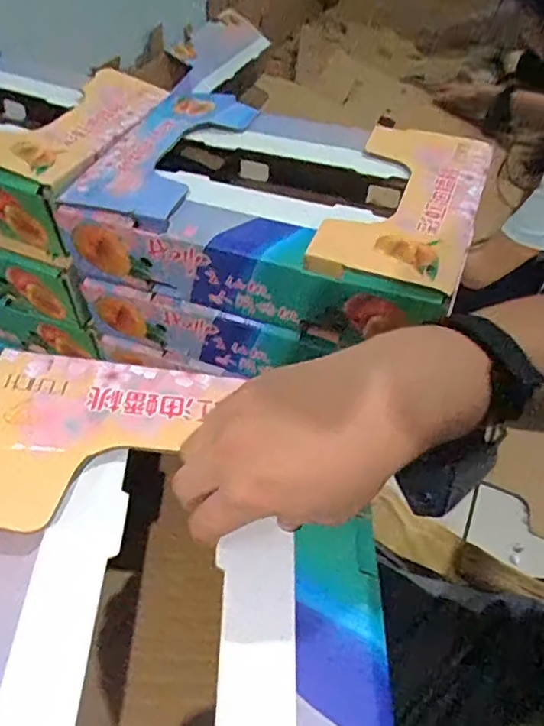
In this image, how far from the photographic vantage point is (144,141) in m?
0.63

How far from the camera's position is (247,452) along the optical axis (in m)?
0.27

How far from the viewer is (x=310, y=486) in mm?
265

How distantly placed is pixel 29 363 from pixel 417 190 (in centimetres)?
38.9

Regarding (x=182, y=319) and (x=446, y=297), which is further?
(x=182, y=319)

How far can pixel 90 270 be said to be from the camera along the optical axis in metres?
0.63

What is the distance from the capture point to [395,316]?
1.631 ft

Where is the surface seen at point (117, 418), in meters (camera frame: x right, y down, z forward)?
(-0.097, 0.035, 0.354)

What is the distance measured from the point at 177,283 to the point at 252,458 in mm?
355

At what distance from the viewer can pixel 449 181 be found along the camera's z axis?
57.0cm

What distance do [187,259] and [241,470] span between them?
327 mm

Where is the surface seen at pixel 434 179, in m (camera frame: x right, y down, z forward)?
(0.161, -0.182, 0.563)

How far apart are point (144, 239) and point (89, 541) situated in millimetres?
326

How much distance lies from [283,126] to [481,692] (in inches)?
23.05

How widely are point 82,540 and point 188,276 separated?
0.32 metres

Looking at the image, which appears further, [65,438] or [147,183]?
[147,183]

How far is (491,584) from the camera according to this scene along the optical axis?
0.51 metres

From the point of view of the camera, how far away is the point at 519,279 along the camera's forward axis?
3.474 ft

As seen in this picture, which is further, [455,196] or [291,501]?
[455,196]

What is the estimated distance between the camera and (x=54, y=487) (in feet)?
1.03

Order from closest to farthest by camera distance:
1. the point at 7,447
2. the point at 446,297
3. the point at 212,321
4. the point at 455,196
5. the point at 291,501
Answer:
1. the point at 291,501
2. the point at 7,447
3. the point at 446,297
4. the point at 455,196
5. the point at 212,321

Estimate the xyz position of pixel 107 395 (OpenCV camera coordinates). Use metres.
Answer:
(-0.106, 0.021, 0.367)

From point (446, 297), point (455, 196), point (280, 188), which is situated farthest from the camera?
point (280, 188)
